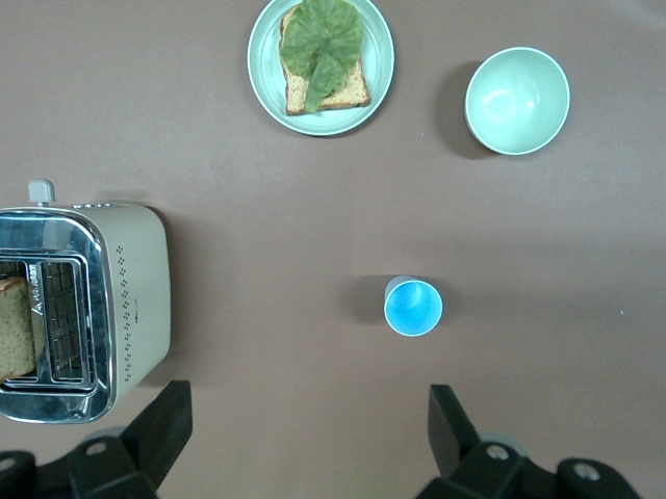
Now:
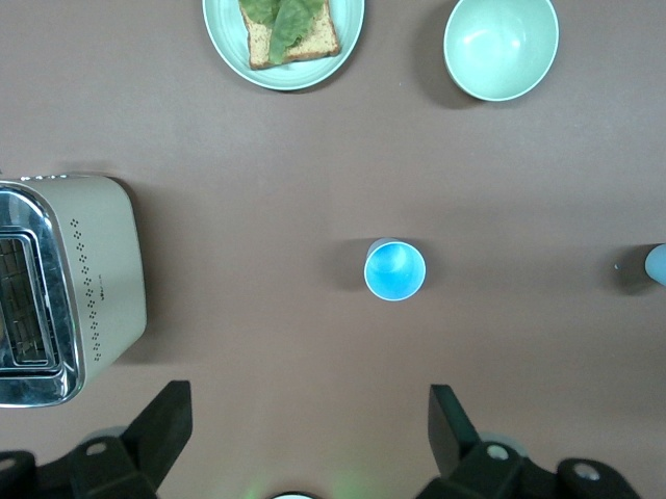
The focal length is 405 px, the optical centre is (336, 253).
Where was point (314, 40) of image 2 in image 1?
[347, 92]
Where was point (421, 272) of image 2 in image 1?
[438, 310]
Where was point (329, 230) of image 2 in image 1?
[350, 265]
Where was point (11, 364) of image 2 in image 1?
[49, 380]
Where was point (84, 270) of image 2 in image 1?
[124, 294]
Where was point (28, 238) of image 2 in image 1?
[79, 262]
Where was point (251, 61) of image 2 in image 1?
[287, 108]
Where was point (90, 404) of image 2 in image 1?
[105, 425]
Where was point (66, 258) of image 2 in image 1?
[110, 282]
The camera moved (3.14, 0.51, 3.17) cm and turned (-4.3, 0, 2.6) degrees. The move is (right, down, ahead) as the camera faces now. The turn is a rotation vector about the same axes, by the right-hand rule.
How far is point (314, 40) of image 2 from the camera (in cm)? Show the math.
In image 1: (347, 92)
Lens distortion: small
With the camera's turn undone = (347, 92) rotated by (4.3, 0, -2.6) degrees = (339, 55)
Parallax in x = 339 − 314 = 25 px
Pixels from centre = 339 − 336 = 3 px
Depth = (focal length × move right − pixels from centre × move ahead) / parallax = (405 × 3.14 − 3 × 3.17) / 25 = (1271.7 − 9.51) / 25 = 1262.19 / 25 = 50.5 cm
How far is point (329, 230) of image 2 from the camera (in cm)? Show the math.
In image 1: (350, 265)
Lens distortion: small
With the camera's turn undone = (350, 265) rotated by (4.3, 0, -2.6) degrees = (350, 234)
Parallax in x = 350 − 329 = 21 px
Pixels from centre = 350 − 336 = 14 px
Depth = (focal length × move right − pixels from centre × move ahead) / parallax = (405 × 3.14 − 14 × 3.17) / 21 = (1271.7 − 44.38) / 21 = 1227.32 / 21 = 58.4 cm
